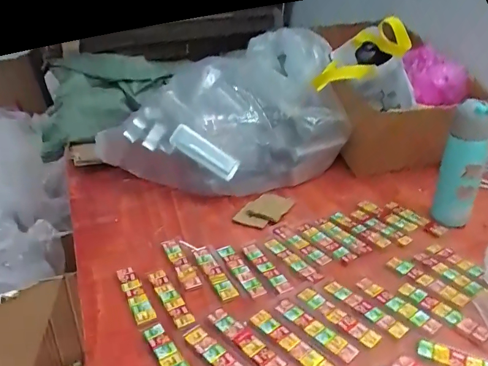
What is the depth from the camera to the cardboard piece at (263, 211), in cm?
75.1
